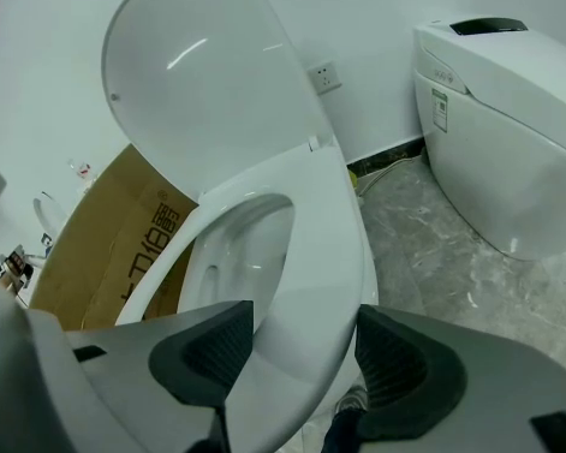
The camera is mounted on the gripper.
Operator: what is distance of the surface at (343, 64) to the camera
A rough figure will do. Say it as you would aloud.
Robot: forty-one centimetres
Operator: Estimate the distance that separates the surface at (243, 94) and the surface at (164, 143). A rough figure will do. Say it as you would aloud.
Robot: nineteen centimetres
Operator: What's the distance from my viewpoint to the surface at (462, 269)? A rough figure will do. Say it as you would aloud.
Robot: thirty-eight centimetres
